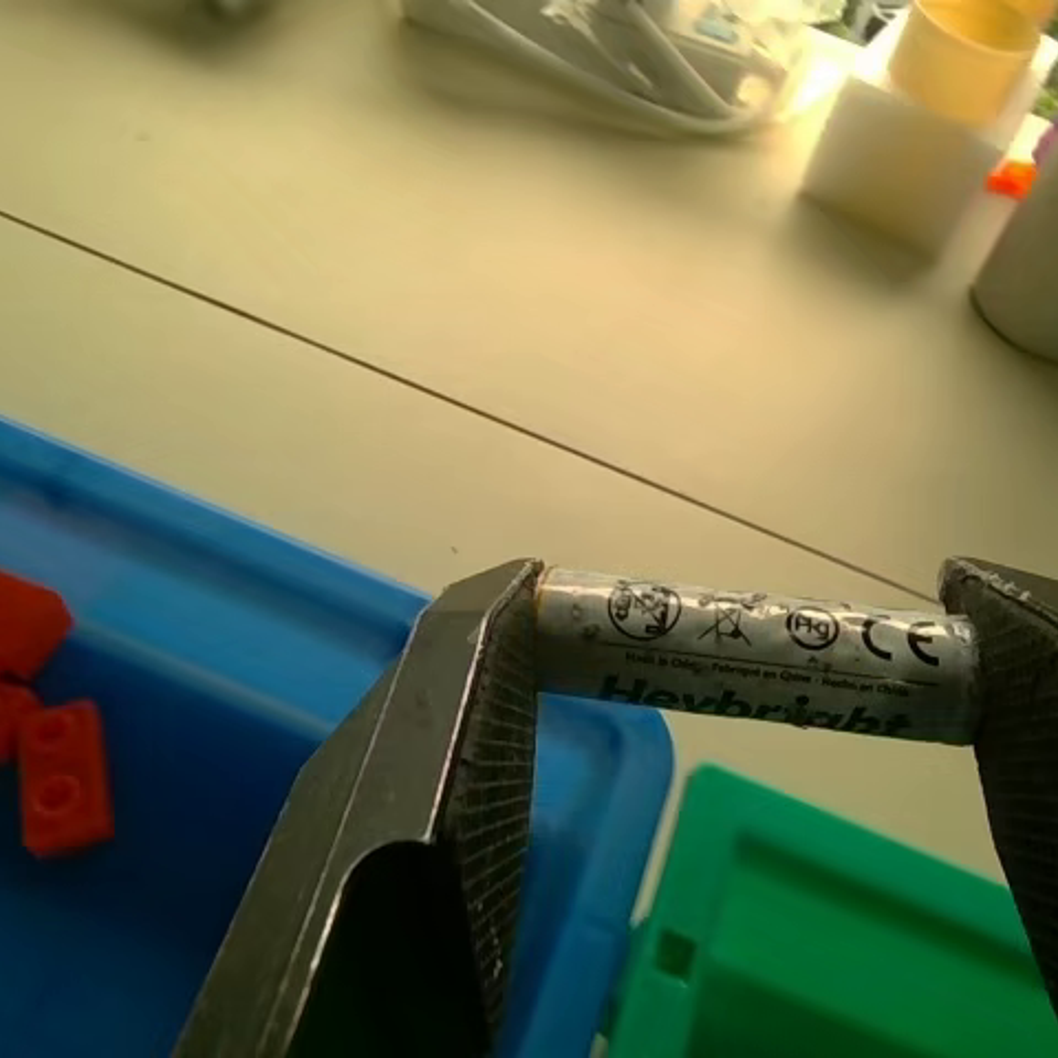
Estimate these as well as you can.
<question>Judging by the image, how wide do you think the battery is, in inches? Tell me briefly.</question>
<answer>Probably around 0.5 in.</answer>
<question>How far into the scene is the battery, counting from the camera, in inches? Tell me briefly.</question>
<answer>Roughly 3.5 in.</answer>
<question>Longest visible extent of the battery, in inches? Answer in a sentence.</question>
<answer>It's 1.8 in long.</answer>
